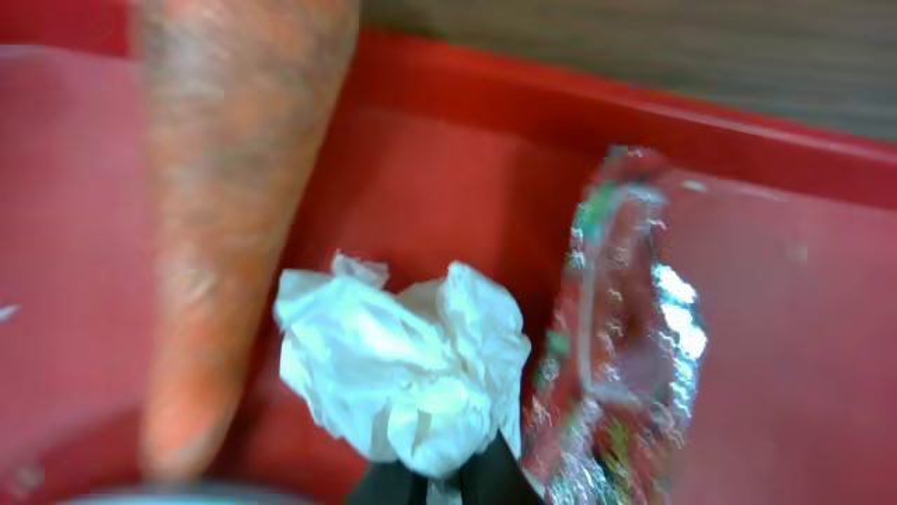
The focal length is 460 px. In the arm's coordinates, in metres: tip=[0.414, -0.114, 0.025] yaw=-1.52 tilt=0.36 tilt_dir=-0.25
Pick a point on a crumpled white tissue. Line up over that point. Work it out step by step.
Crumpled white tissue: at (401, 365)
Spot straight below the gripper: (433, 363)
Error right in the picture ≈ -0.008 m
Error up in the picture ≈ 0.012 m
Picture right, in the arm's axes = (cos(yaw), sin(yaw)) = (cos(-1.52), sin(-1.52)) = (0.051, -0.999)
Picture up, in the arm's axes = (-sin(yaw), cos(yaw)) = (0.999, 0.051)
Move = error right · picture right + error up · picture up = -0.008 · (0.051, -0.999) + 0.012 · (0.999, 0.051) = (0.012, 0.009) m
New position = tip + move = (0.414, -0.114) + (0.012, 0.009) = (0.426, -0.105) m
Distance to move = √(0.012² + 0.009²) = 0.015 m
Lined up before moving (within 0.02 m)? 0.015 < 0.02, so yes
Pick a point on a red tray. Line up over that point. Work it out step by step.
Red tray: at (463, 84)
Spot straight below the gripper: (433, 363)
Error right in the picture ≈ 0.006 m
Error up in the picture ≈ 0.071 m
Picture right, in the arm's axes = (cos(yaw), sin(yaw)) = (cos(-1.52), sin(-1.52)) = (0.051, -0.999)
Picture up, in the arm's axes = (-sin(yaw), cos(yaw)) = (0.999, 0.051)
Move = error right · picture right + error up · picture up = 0.006 · (0.051, -0.999) + 0.071 · (0.999, 0.051) = (0.071, -0.002) m
New position = tip + move = (0.414, -0.114) + (0.071, -0.002) = (0.485, -0.116) m
Distance to move = √(0.071² + (-0.002)²) = 0.071 m
Lined up before moving (within 0.02 m)? 0.071 ≥ 0.02, so no
